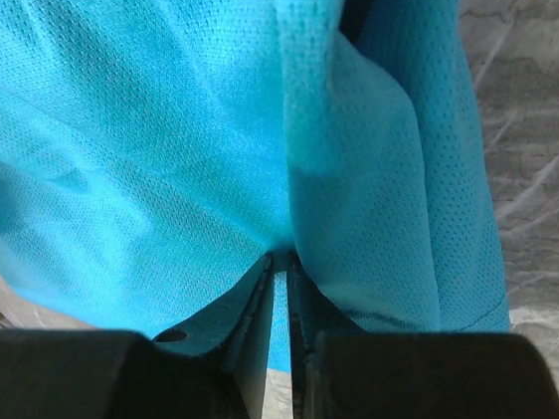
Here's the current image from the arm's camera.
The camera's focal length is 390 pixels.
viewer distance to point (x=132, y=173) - 0.134 m
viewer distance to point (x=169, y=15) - 0.097 m
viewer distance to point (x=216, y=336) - 0.075 m
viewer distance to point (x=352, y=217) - 0.099 m
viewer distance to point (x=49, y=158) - 0.142 m
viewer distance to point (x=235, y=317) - 0.088 m
